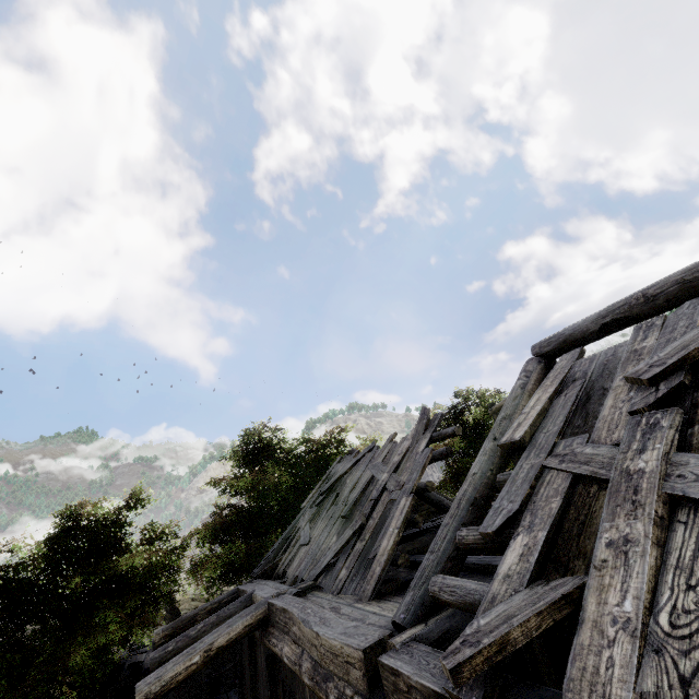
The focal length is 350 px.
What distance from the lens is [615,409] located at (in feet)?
11.7

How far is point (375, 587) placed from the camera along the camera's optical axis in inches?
225

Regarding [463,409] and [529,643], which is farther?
[463,409]

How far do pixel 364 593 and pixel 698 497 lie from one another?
520 cm

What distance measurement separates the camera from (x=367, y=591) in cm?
577

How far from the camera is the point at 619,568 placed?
2145mm

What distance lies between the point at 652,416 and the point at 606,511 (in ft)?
3.35

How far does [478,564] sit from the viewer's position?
5398 mm

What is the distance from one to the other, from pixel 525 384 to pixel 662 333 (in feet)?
7.66

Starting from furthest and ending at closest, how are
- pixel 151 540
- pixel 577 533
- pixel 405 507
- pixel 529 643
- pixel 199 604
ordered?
pixel 199 604 > pixel 151 540 > pixel 529 643 > pixel 405 507 > pixel 577 533

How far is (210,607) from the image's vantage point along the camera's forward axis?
1019cm

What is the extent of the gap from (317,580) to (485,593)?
6.07 metres

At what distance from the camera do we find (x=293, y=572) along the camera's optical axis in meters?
9.19

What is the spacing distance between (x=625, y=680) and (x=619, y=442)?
1909 millimetres

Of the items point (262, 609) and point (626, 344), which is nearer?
point (626, 344)

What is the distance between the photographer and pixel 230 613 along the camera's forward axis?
8.59 metres

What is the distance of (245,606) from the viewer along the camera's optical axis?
28.7 ft

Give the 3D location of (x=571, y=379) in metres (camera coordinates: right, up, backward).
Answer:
(3.10, -0.42, -4.88)

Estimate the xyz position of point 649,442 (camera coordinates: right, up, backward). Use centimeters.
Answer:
(235, -73, -274)

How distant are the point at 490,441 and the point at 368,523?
3.64 meters

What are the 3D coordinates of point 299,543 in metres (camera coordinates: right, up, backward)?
(-1.49, -5.82, -10.48)

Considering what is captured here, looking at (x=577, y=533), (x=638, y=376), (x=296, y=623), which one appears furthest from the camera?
(x=296, y=623)

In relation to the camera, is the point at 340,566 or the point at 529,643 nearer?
the point at 340,566
